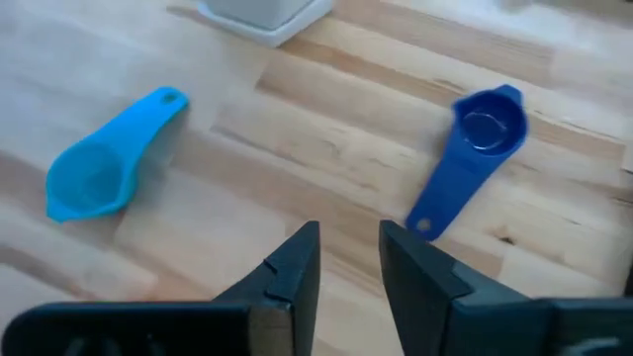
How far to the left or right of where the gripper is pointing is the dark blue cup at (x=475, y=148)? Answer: Right 10.6 centimeters
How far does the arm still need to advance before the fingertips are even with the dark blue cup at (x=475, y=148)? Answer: 14.2 centimeters
